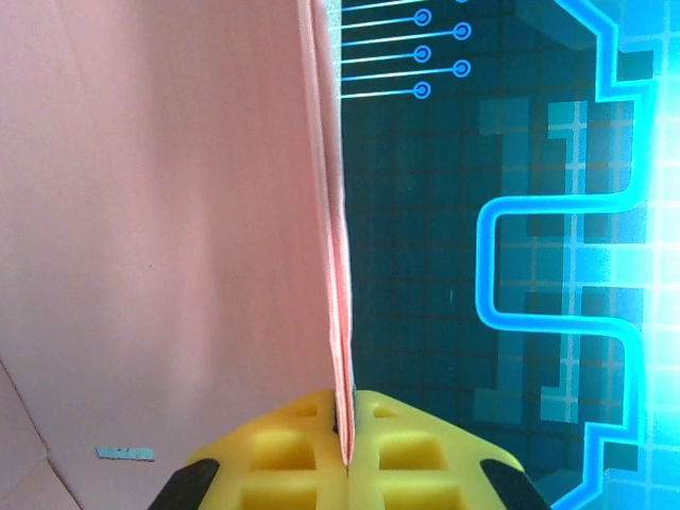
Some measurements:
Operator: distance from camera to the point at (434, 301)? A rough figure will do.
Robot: 17 inches
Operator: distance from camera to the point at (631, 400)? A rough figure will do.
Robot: 15 inches
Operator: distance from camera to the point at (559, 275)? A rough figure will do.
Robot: 16 inches
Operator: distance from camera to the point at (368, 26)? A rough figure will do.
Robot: 17 inches
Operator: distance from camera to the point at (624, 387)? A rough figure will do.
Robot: 15 inches
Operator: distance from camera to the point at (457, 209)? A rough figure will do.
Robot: 17 inches
